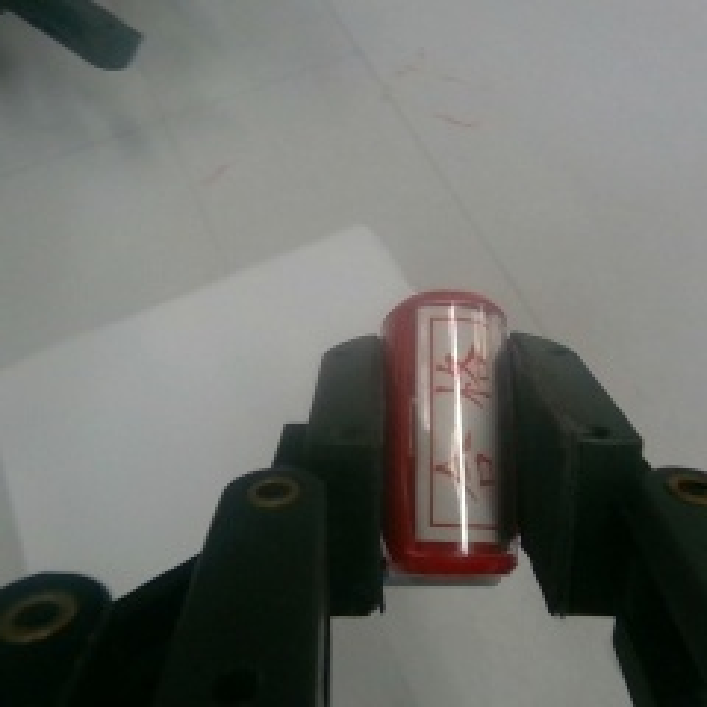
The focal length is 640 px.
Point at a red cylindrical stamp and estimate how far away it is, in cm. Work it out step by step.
Position in the image: (446, 463)
Edge pixels: (447, 292), (451, 578)
Apparent size = √((451 - 447)² + (578 - 292)²) = 286 px
True size ≈ 4.1 cm
Distance from the camera = focal length × true size / apparent size = 640 × 4.1 / 286 = 9.2 cm
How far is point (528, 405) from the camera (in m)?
0.086
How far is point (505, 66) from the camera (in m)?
0.281
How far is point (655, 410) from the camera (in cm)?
20.8
